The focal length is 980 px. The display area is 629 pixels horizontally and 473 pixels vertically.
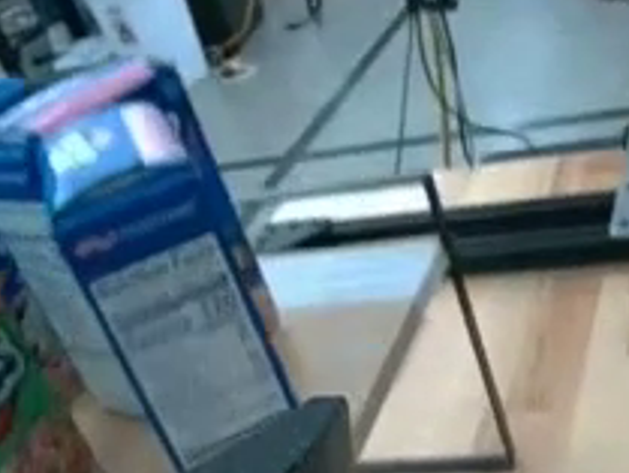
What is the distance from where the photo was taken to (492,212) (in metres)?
0.739

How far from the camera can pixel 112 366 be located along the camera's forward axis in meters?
0.394

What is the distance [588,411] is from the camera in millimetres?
535

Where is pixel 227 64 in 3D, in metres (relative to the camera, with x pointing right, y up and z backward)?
(-0.371, 0.780, -4.653)

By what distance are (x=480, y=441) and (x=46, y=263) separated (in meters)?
0.272

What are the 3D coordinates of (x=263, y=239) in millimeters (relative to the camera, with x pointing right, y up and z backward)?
(-38, -3, -821)

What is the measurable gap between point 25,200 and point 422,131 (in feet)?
9.941

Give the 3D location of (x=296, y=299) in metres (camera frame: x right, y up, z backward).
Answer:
(-0.006, -0.029, -0.450)

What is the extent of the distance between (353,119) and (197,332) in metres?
3.348

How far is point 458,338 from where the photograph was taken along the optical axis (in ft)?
2.093

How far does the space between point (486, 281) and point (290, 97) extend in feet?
10.938

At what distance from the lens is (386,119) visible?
351.6 centimetres

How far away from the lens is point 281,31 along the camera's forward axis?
16.018 feet

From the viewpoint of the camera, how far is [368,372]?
1.251ft

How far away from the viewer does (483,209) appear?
750 mm

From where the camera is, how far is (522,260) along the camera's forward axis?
68.6 centimetres

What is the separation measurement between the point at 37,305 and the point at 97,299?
145mm

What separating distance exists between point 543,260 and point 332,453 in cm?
60.2
